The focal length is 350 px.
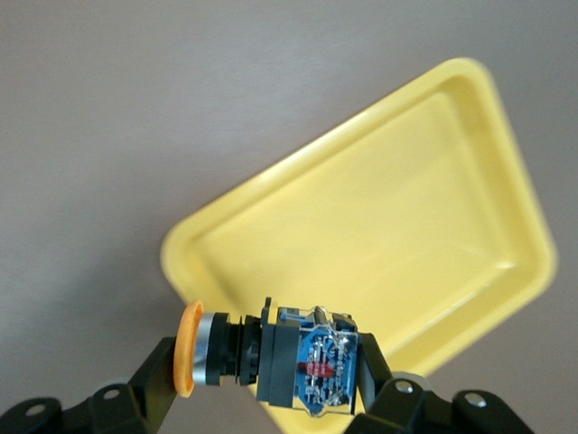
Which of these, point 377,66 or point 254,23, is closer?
point 254,23

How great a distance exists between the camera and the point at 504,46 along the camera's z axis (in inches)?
13.42

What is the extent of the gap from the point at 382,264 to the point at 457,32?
0.234 m

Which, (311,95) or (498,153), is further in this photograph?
(498,153)

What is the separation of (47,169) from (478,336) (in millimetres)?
433

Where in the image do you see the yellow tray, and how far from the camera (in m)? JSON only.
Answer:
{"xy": [379, 234], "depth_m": 0.350}

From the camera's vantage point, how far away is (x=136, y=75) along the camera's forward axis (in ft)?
0.915

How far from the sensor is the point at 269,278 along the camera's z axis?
33.5 cm

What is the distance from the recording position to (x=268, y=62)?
0.298m

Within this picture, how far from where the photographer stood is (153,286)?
0.312 m

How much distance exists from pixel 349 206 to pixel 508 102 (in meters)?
0.196

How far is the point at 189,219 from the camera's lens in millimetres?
286

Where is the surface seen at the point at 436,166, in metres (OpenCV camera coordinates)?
(0.146, -0.052, 0.350)

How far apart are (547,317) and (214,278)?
39.6 centimetres

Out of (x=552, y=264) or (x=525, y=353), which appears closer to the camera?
(x=552, y=264)

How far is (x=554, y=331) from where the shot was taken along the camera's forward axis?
1.386 ft

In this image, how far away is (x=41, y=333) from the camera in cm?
29.9

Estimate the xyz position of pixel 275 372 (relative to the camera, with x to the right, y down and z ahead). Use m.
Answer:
(-0.006, 0.062, 0.141)
